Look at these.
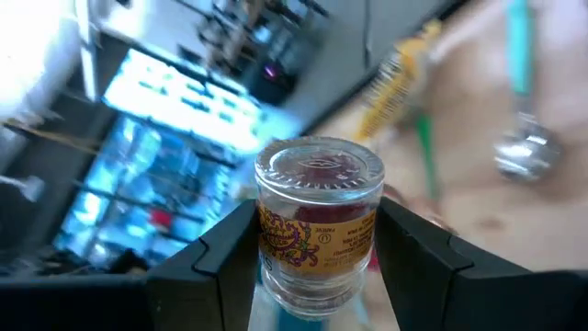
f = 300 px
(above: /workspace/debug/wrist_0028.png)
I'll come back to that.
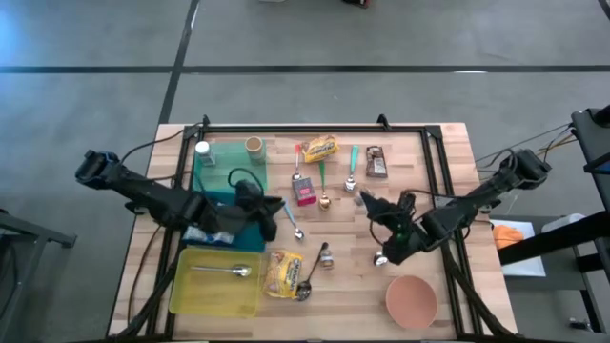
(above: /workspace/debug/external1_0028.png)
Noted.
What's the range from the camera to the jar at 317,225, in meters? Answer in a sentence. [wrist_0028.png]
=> It's roughly 0.08m from the lens.
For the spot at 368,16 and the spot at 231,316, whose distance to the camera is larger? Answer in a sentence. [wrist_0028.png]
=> The spot at 368,16 lies farther out.
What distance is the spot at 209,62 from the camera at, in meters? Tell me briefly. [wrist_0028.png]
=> Around 3.90m.
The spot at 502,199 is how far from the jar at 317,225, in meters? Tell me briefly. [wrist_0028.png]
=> Around 0.25m, point to point.
